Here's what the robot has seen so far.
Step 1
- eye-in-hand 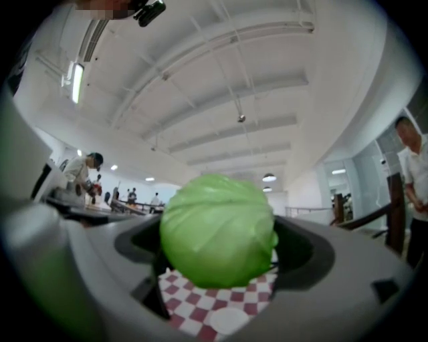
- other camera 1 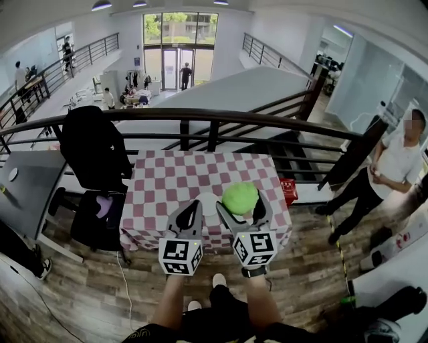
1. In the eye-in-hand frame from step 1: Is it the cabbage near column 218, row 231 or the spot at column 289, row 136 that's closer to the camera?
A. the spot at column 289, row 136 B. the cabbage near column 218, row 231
B. the cabbage near column 218, row 231
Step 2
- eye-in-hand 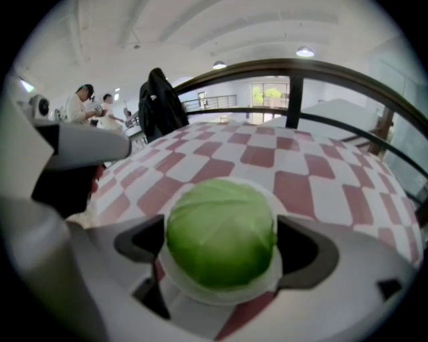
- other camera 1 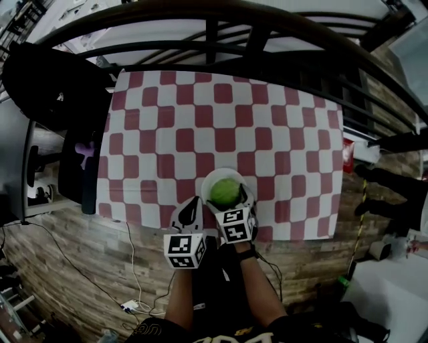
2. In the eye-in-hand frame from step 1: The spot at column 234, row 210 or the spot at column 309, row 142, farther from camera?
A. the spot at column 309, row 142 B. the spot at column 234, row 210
A. the spot at column 309, row 142
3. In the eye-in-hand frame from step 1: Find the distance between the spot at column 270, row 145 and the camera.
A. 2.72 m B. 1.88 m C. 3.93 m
C. 3.93 m
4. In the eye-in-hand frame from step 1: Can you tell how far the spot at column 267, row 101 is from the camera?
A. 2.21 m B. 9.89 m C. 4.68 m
A. 2.21 m
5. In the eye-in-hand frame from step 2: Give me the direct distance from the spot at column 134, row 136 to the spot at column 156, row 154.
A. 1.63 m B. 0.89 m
B. 0.89 m
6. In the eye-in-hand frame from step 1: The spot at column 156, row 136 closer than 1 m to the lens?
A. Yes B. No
B. No
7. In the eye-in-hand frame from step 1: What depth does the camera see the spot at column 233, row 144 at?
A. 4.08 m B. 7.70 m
A. 4.08 m
